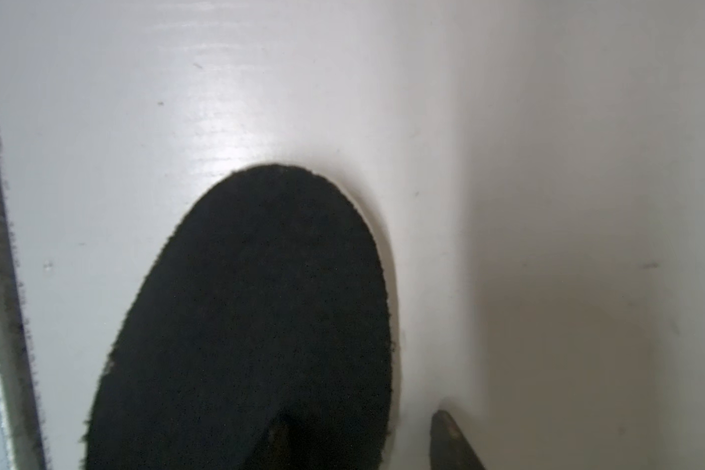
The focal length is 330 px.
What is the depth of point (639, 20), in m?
0.09
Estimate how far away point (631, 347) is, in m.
0.10
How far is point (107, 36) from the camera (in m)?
0.10
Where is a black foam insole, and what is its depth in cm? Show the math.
Position in the image: (256, 333)
Edges: (111, 354), (391, 372)
Size in pixels = √((391 - 111)² + (372 - 354)²) = 281 px
Actual size ≈ 8.0 cm
Depth = focal length × actual size / size in pixels = 330 × 8.0 / 281 = 9.4 cm
